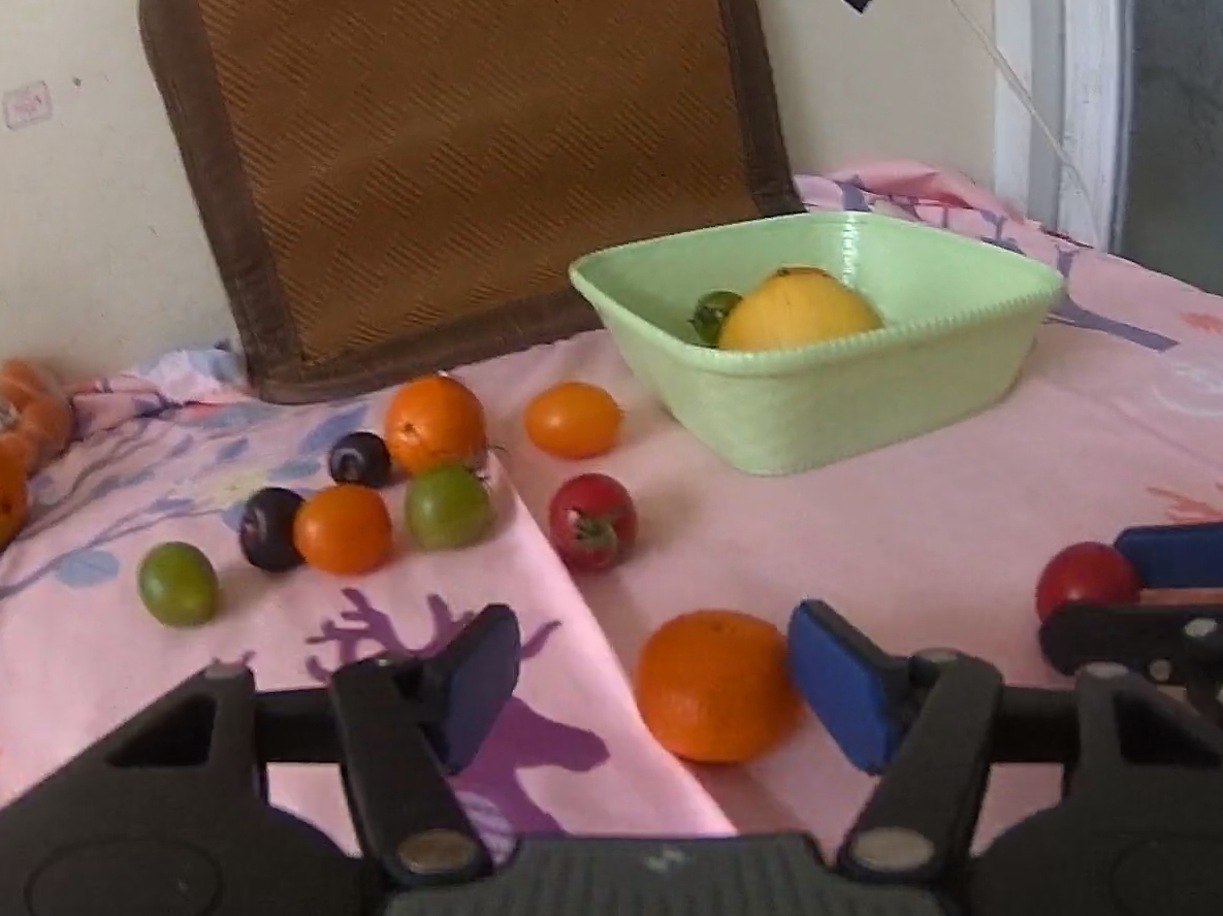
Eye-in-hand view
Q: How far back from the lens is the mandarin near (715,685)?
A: Close to 15.3cm.
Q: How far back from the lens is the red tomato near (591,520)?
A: Close to 22.0cm.
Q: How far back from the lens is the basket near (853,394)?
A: Close to 25.2cm.
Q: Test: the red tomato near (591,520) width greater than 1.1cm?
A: Yes
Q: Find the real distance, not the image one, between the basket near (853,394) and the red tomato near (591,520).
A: Estimated: 9.7cm.
